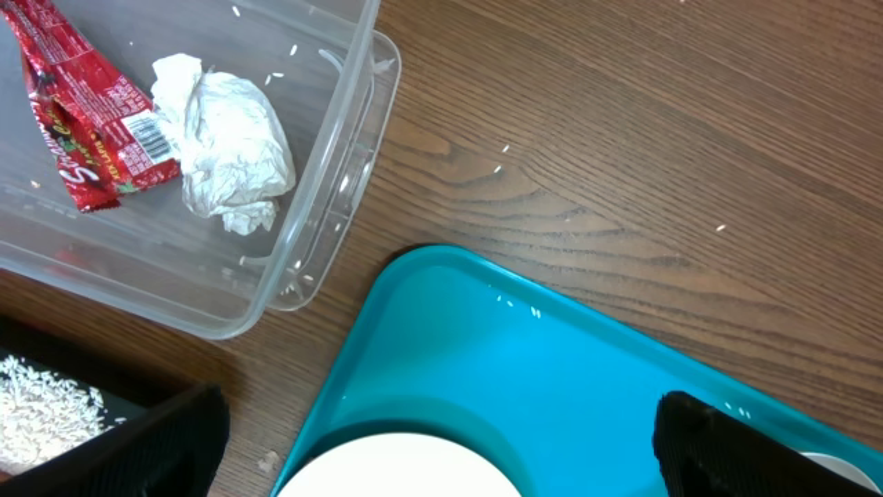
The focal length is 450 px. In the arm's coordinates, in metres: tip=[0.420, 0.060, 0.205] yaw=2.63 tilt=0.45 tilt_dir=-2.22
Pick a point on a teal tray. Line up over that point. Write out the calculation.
Teal tray: pixel (483, 363)
Where the gripper would land: (421, 296)
Gap right in the image ≈ 0.042 m
Gap up in the image ≈ -0.046 m
Image right, in the arm's axes = (cos(yaw), sin(yaw)) = (cos(2.63), sin(2.63)) = (-0.872, 0.490)
Image up, in the arm's axes = (-sin(yaw), cos(yaw)) = (-0.490, -0.872)
Move = gap right · image right + gap up · image up = 0.042 · (-0.872, 0.490) + (-0.046) · (-0.490, -0.872) = (-0.014, 0.061) m
New position = tip + move = (0.420, 0.060) + (-0.014, 0.061) = (0.406, 0.121) m
Distance to move = √((-0.014)² + 0.061²) = 0.063 m
Lined up before the move (within 0.02 m)? 0.063 ≥ 0.02, so no
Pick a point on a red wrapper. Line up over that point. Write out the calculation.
Red wrapper: pixel (93, 109)
Where the gripper would land: (421, 296)
Gap right in the image ≈ -0.183 m
Gap up in the image ≈ 0.107 m
Image right, in the arm's axes = (cos(yaw), sin(yaw)) = (cos(2.63), sin(2.63)) = (-0.872, 0.490)
Image up, in the arm's axes = (-sin(yaw), cos(yaw)) = (-0.490, -0.872)
Move = gap right · image right + gap up · image up = -0.183 · (-0.872, 0.490) + 0.107 · (-0.490, -0.872) = (0.107, -0.183) m
New position = tip + move = (0.420, 0.060) + (0.107, -0.183) = (0.527, -0.123) m
Distance to move = √(0.107² + (-0.183)²) = 0.212 m
Lined up before the move (within 0.02 m)? 0.212 ≥ 0.02, so no
